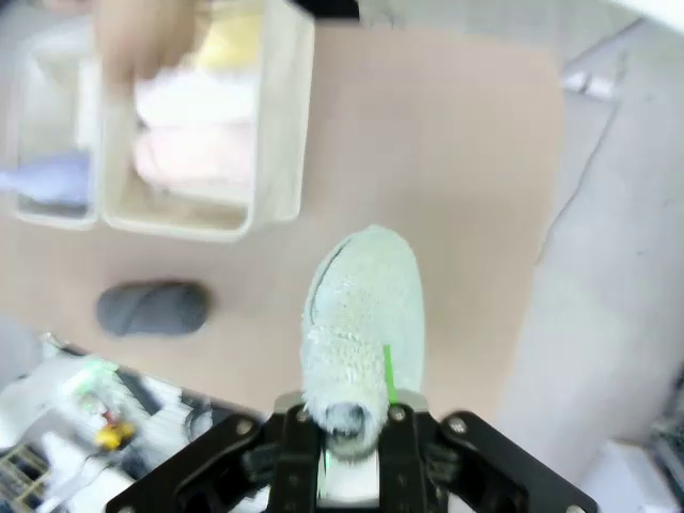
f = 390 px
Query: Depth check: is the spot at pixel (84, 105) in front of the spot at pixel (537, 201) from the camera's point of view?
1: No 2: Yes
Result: 1: No
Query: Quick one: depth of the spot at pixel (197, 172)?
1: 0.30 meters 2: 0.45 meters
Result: 2: 0.45 meters
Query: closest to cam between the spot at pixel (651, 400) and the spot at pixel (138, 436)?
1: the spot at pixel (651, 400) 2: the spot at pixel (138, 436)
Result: 2: the spot at pixel (138, 436)
